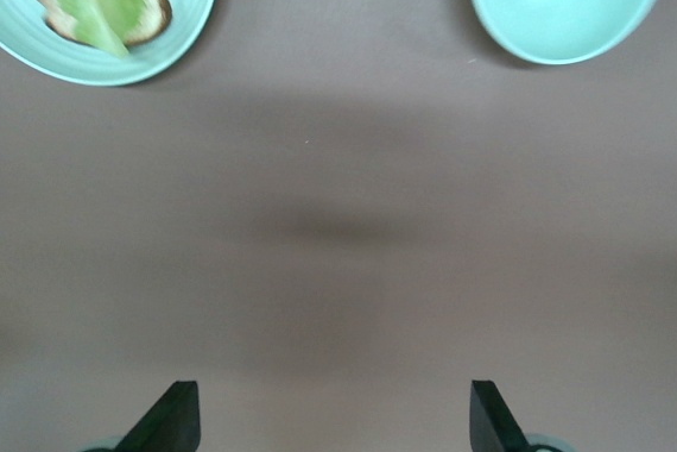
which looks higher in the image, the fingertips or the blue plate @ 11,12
The blue plate @ 11,12
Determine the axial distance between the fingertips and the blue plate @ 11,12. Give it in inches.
7.8 inches
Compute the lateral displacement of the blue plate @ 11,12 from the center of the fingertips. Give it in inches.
Left 10.1 inches
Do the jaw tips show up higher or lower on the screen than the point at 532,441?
Higher
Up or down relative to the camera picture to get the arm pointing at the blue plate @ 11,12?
Up
